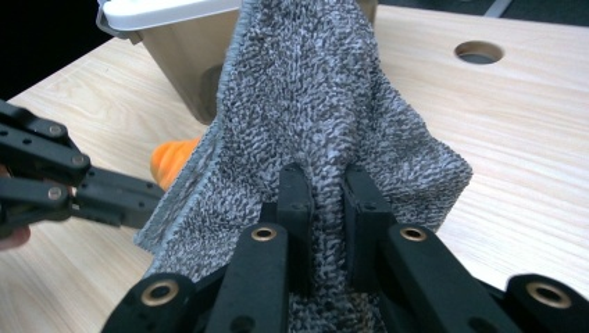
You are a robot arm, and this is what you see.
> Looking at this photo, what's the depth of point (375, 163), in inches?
4.5 inches.
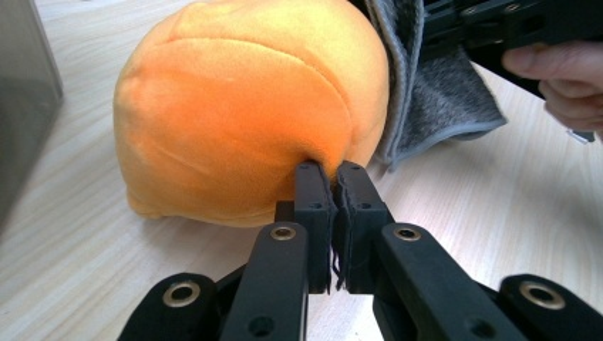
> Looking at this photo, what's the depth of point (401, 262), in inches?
2.5 inches.
